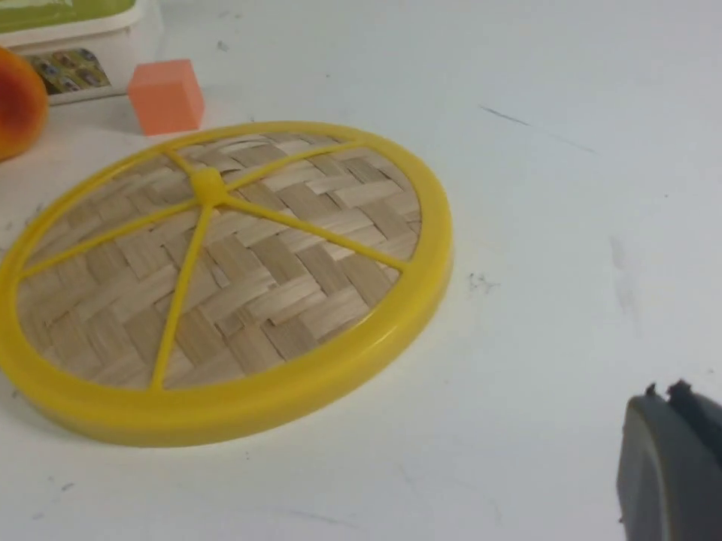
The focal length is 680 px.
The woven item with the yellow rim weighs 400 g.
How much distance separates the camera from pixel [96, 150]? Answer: That's 44.8cm.
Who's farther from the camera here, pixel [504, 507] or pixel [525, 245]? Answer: Pixel [525, 245], I'd say.
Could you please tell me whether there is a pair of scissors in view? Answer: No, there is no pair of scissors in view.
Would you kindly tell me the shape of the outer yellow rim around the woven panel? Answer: The yellow rim is round, like a ring.
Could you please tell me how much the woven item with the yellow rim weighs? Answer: The woven item with the yellow rim weighs 400 g.
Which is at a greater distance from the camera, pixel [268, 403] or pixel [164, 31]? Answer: That would be pixel [164, 31].
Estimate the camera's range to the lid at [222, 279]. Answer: About 29.8cm from the camera.
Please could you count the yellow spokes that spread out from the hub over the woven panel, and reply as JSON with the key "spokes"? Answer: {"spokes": 5}
